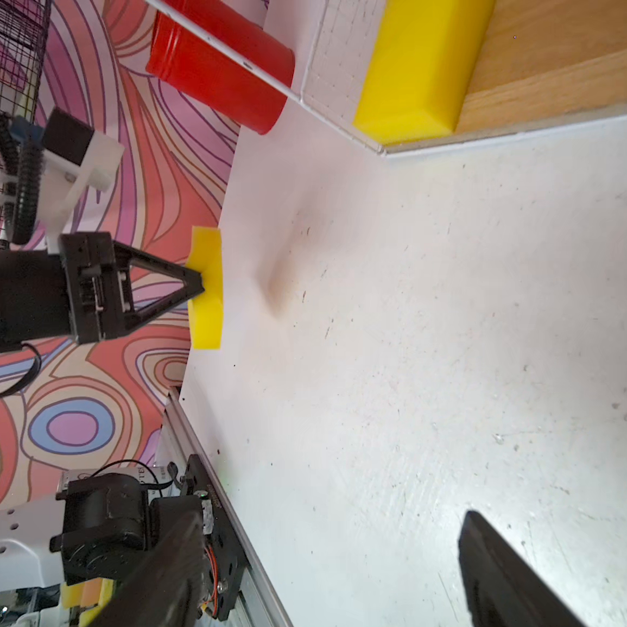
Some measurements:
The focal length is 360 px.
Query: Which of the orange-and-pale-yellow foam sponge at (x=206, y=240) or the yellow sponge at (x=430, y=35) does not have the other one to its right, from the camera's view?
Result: the yellow sponge
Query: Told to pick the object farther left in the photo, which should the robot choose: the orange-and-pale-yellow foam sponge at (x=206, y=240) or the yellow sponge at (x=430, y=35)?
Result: the orange-and-pale-yellow foam sponge
